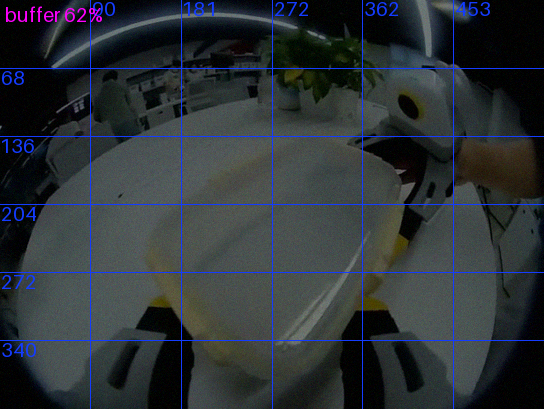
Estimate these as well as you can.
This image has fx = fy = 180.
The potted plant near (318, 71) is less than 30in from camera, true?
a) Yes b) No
a) Yes
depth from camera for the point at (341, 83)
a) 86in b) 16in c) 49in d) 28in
b) 16in
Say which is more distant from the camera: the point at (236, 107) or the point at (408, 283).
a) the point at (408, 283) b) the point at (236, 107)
b) the point at (236, 107)
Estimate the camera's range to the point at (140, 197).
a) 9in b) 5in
a) 9in
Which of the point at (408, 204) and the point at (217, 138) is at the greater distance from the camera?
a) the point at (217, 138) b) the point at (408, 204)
a) the point at (217, 138)
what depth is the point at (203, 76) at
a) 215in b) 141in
b) 141in
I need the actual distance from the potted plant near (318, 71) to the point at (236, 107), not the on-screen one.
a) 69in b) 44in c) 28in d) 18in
d) 18in
